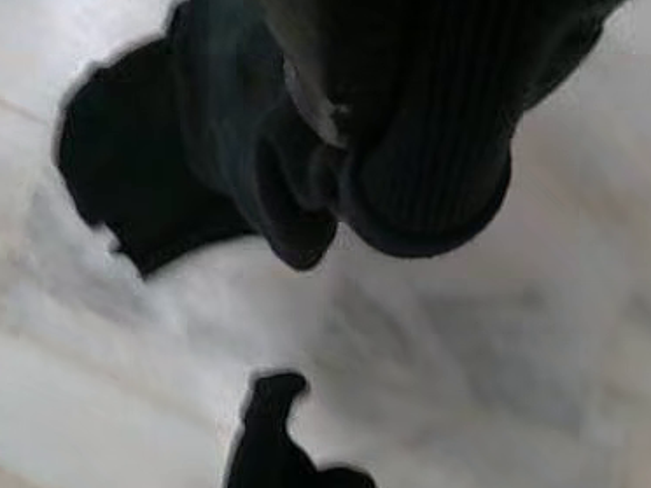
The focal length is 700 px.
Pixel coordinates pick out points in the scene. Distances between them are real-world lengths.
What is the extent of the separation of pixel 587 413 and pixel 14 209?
50.8 centimetres

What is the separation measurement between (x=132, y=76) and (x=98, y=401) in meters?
0.265

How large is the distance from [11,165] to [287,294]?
245mm

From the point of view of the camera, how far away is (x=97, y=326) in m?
0.581

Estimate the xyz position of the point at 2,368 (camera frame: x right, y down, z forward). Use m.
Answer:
(-0.259, 0.099, 0.581)

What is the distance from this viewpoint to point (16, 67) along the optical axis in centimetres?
56.3

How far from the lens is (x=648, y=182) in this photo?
0.592 m

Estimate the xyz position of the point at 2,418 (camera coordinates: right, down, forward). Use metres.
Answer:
(-0.260, 0.140, 0.583)

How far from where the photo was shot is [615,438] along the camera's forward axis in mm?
608

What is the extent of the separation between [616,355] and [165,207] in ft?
1.324

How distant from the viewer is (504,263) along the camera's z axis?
1.942 feet

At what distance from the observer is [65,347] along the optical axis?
0.581 m

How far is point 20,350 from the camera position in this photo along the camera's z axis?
22.85 inches

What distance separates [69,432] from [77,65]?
0.298 m

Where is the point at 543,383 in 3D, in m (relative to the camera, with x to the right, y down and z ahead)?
(0.188, 0.120, 0.602)

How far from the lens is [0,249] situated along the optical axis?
57.4 centimetres

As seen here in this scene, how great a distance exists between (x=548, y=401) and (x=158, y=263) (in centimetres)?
35.0

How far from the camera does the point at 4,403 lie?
22.92 inches
